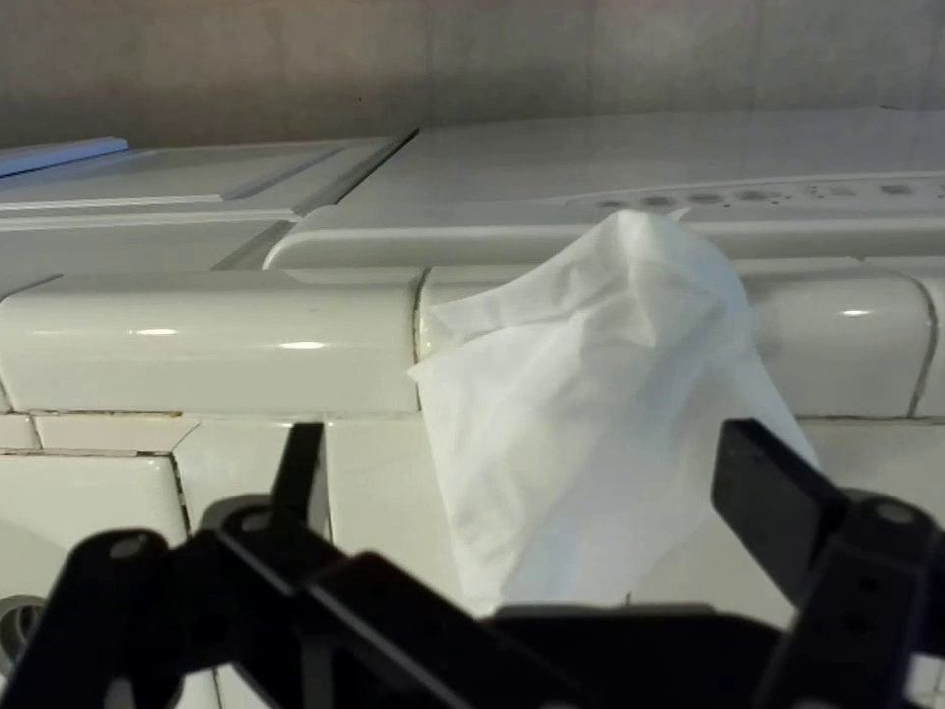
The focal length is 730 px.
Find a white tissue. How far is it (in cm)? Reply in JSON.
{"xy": [594, 372], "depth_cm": 18.3}
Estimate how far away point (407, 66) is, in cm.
107.7
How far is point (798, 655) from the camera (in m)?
0.077
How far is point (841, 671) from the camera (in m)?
0.075
